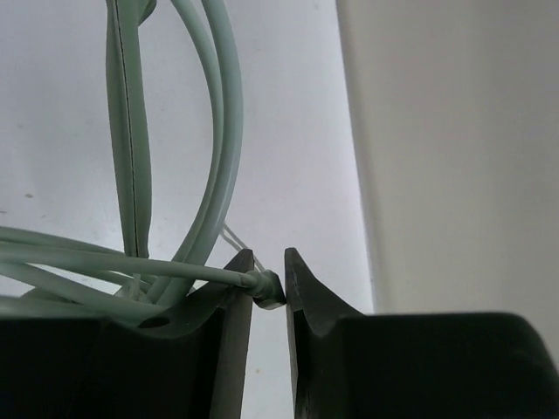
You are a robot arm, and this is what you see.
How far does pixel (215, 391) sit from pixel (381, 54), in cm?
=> 59.3cm
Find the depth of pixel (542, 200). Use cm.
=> 42.9cm
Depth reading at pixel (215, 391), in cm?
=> 6.5cm
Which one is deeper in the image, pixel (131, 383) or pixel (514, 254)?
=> pixel (514, 254)
